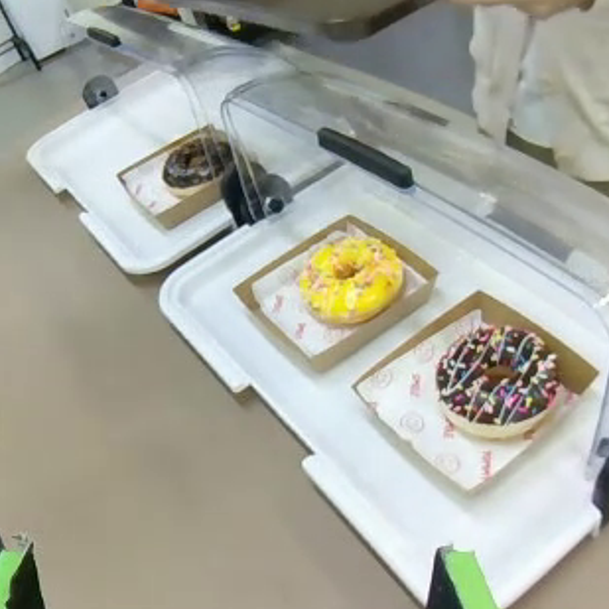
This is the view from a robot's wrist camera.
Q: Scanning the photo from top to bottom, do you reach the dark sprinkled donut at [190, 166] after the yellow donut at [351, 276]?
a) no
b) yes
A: a) no
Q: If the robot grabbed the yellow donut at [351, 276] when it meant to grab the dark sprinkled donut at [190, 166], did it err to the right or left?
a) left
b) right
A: b) right
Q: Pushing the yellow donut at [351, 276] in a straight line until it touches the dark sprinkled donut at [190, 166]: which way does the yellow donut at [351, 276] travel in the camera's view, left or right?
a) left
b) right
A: a) left
